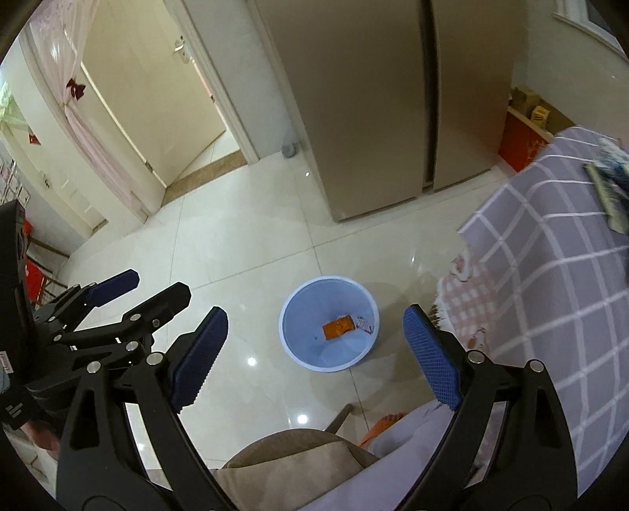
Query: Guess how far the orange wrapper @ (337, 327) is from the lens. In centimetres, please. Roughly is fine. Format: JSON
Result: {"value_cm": 76}
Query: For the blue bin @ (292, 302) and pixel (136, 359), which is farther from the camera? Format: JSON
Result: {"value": "blue bin @ (292, 302)"}
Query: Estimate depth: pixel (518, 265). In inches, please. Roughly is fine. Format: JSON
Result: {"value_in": 5}
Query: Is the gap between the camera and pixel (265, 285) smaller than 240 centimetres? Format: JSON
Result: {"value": true}
